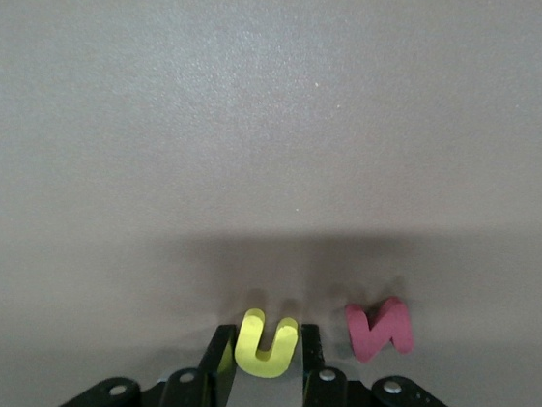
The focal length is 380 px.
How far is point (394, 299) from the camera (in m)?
0.155
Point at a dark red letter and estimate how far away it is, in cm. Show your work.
Position in the image: (380, 331)
Edge pixels: (349, 334), (411, 323)
Size in the image = √((411 − 349)² + (334 − 323)²) = 63 px
Real size ≈ 2.5 cm
Distance from the camera = focal length × real size ÷ size in the image = 380 × 2.5 ÷ 63 = 15.1 cm
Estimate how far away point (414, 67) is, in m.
0.147
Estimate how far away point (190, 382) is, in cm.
11.4
